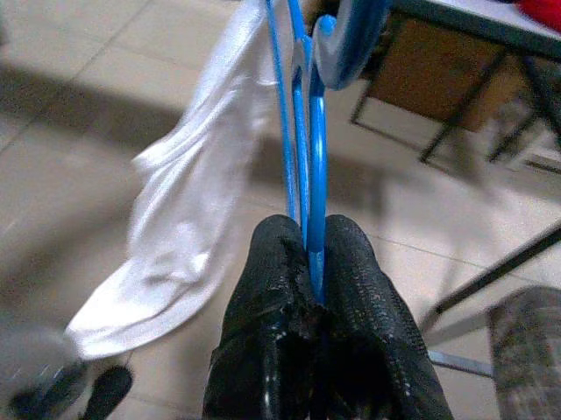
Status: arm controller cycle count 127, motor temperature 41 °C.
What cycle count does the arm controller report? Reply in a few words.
127 cycles
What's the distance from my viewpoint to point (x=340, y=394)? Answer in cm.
Around 6.1 cm.
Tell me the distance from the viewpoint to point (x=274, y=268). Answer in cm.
Around 6.7 cm.
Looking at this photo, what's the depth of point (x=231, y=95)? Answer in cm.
Around 29.4 cm.
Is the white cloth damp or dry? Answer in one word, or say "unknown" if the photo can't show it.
Unknown
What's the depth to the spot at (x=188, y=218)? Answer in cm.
Around 37.8 cm.
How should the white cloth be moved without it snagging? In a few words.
Lift it slowly, clear of obstacles
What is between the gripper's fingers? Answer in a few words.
A blue hanger
